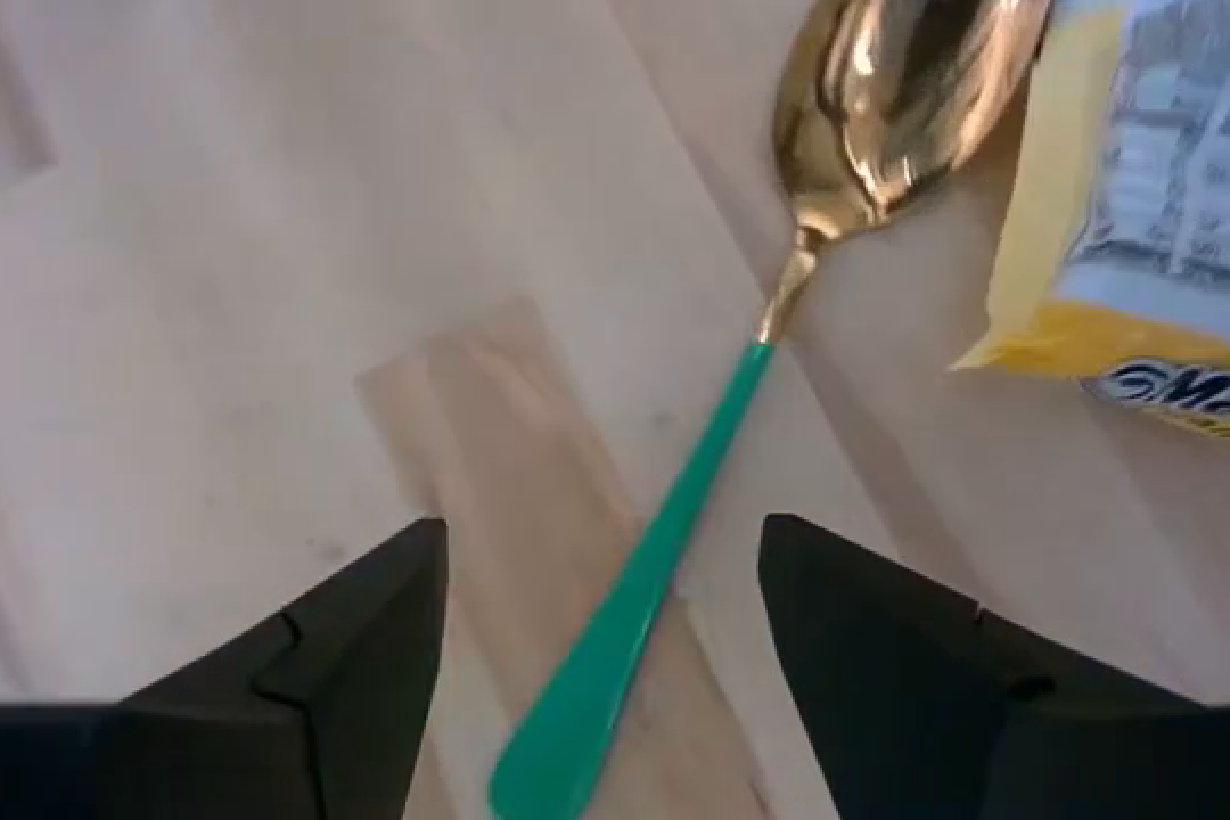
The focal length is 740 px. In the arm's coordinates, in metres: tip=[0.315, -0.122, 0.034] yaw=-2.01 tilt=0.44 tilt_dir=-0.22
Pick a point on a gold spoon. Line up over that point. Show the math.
Gold spoon: pixel (905, 67)
Spot straight below the gripper: (610, 527)
Error right in the picture ≈ 0.059 m
Error up in the picture ≈ 0.089 m
Picture right, in the arm's axes = (cos(yaw), sin(yaw)) = (cos(-2.01), sin(-2.01)) = (-0.425, -0.905)
Picture up, in the arm's axes = (-sin(yaw), cos(yaw)) = (0.905, -0.425)
Move = error right * picture right + error up * picture up = 0.059 * (-0.425, -0.905) + 0.089 * (0.905, -0.425) = (0.055, -0.091) m
New position = tip + move = (0.315, -0.122) + (0.055, -0.091) = (0.370, -0.213) m
Length of the move = sqrt(0.055^2 + (-0.091)^2) = 0.106 m
Lined up before the move (within 0.02 m)? 0.106 >= 0.02, so no
